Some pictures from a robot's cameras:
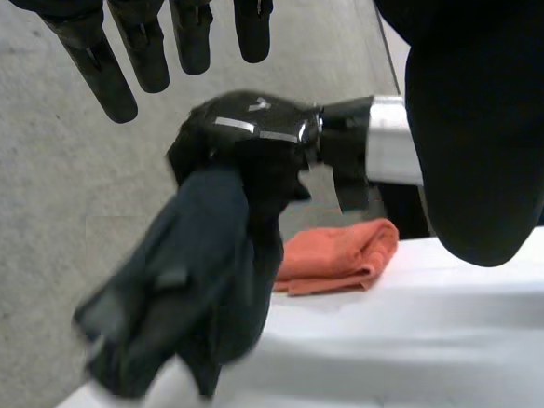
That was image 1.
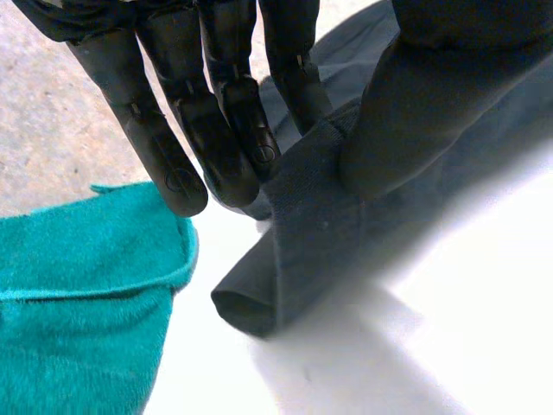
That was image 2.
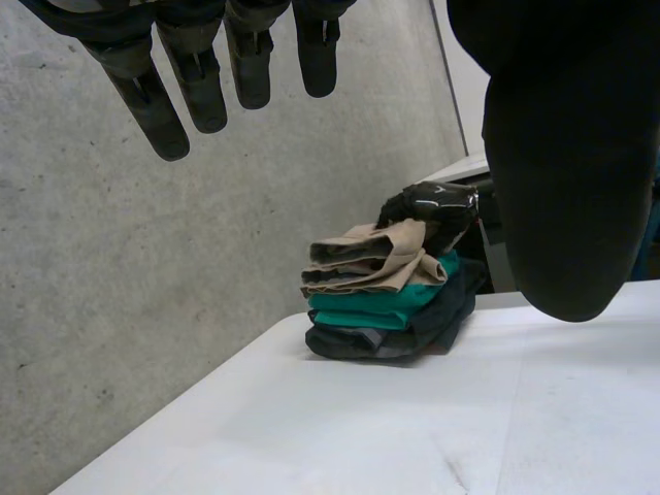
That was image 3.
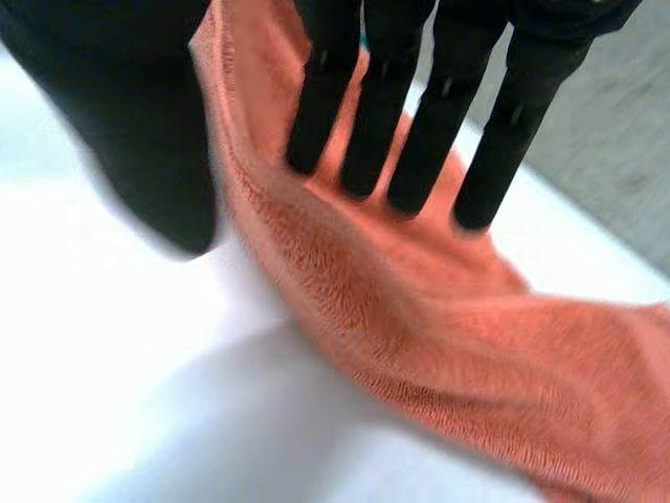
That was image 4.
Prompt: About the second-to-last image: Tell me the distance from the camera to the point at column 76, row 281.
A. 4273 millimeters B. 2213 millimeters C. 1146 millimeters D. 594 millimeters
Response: D

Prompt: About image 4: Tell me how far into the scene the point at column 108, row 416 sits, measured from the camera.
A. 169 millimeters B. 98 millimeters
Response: A

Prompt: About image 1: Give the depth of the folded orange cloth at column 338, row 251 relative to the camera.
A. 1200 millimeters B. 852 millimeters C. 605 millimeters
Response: C

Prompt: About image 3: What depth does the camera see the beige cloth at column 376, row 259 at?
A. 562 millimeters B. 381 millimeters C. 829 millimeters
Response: A

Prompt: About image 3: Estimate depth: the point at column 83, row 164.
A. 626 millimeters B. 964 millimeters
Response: A

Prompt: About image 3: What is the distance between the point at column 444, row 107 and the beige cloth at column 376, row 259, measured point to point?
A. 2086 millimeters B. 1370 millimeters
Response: A

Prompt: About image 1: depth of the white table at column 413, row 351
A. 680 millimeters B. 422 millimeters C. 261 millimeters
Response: B

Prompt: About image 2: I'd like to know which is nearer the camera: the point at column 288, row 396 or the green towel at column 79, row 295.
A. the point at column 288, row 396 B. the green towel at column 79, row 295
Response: A

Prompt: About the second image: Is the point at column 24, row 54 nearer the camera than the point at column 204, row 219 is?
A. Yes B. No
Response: B

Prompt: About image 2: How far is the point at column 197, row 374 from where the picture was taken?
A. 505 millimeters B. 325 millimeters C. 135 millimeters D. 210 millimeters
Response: D

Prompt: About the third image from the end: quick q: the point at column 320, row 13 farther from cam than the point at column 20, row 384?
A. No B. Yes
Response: B

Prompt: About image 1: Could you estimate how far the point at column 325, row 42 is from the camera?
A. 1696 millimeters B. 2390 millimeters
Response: A

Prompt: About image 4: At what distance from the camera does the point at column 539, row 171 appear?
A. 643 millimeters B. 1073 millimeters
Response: A

